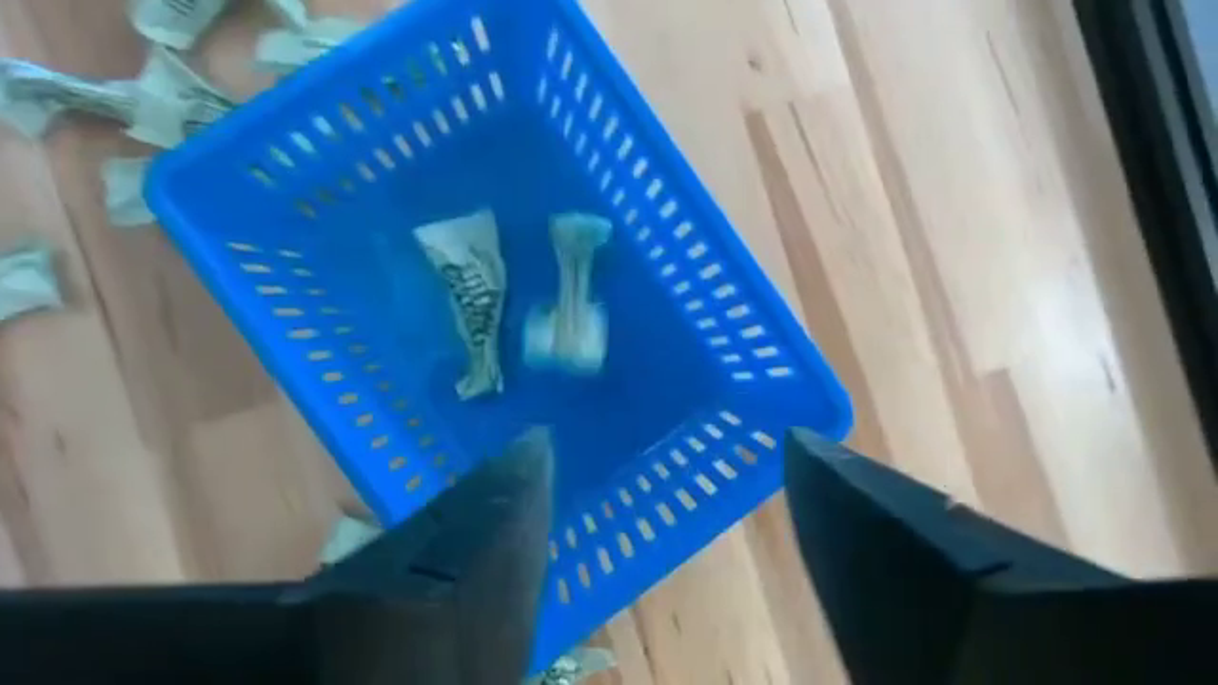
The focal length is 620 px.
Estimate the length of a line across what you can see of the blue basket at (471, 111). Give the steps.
Actual span ~ 15.3 cm
Edge pixels: (328, 57), (691, 555)
Span in the image = sqrt((691 - 328)**2 + (555 - 57)**2) = 616 px
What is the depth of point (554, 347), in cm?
19.7
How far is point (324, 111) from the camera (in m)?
0.159
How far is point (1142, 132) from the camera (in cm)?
23.3
